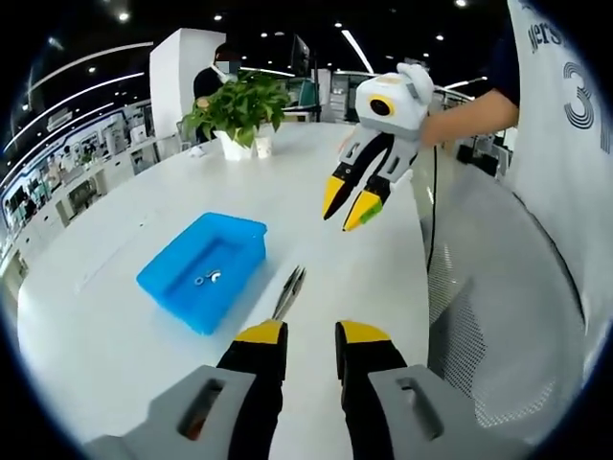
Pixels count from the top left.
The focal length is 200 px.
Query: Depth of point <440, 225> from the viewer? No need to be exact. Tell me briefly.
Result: The depth is 0.34 meters.
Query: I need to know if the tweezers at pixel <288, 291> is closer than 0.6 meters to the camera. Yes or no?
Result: Yes
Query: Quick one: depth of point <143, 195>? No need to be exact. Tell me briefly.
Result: The depth is 0.50 meters.
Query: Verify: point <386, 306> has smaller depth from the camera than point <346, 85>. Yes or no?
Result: Yes
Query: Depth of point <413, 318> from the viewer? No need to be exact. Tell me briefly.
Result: It's about 0.21 meters away.
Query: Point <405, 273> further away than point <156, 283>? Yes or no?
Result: Yes
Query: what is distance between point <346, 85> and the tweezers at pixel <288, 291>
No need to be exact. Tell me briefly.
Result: Around 6.62 meters, point to point.
